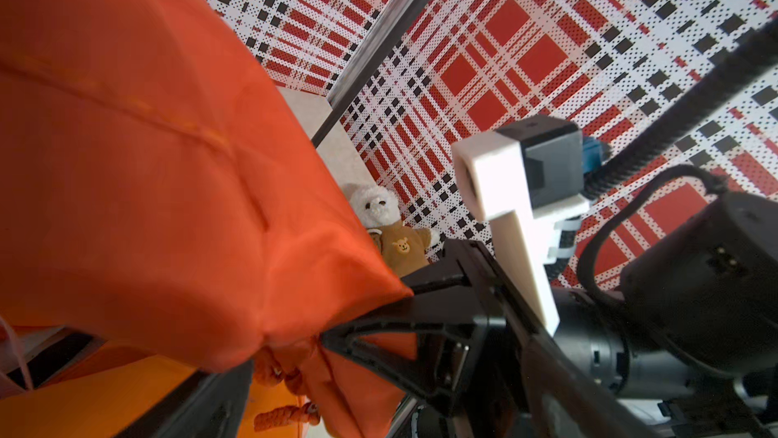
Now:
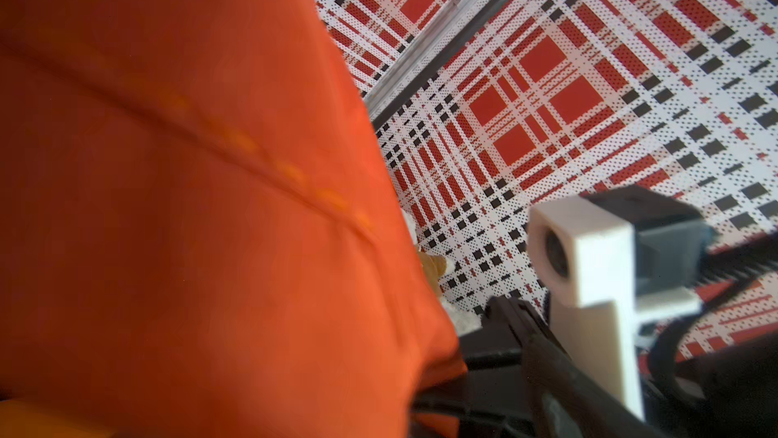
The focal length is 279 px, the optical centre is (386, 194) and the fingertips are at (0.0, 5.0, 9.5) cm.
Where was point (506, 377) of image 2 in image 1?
[447, 295]
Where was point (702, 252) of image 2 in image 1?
[596, 164]
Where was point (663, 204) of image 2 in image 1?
[553, 123]
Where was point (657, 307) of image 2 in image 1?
[553, 212]
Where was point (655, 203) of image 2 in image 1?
[547, 124]
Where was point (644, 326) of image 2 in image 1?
[559, 238]
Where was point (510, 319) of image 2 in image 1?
[457, 253]
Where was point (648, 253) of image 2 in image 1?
[538, 165]
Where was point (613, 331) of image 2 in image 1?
[519, 238]
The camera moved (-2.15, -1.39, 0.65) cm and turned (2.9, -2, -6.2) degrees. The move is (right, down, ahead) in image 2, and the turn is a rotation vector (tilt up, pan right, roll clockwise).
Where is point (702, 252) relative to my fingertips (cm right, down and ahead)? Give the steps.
Same point in image 1: (596, 164)
Lens distortion: small
Corrected for the turn = (596, 164) rotated by (-2.9, 2, 6.2) degrees = (613, 201)
Parallax in x = 613 - 702 = -89 px
Pixels from centre = 613 - 386 = 227 px
Depth = (focal length · move right - pixels from centre · move ahead) / parallax = (279 · (-2.15) - 227 · 0.65) / (-89) = (-599.85 - 147.55) / (-89) = -747.4 / (-89) = 8.4 cm
Right of the camera ≈ 9.6 cm
Down from the camera ≈ 1.6 cm
Offset = (right, down, depth) - fingertips = (9.6, 1.6, 8.4) - (0.0, 5.0, 9.5) = (9.6, -3.4, -1.1) cm
If I closed now, would that point be between the fingertips? no
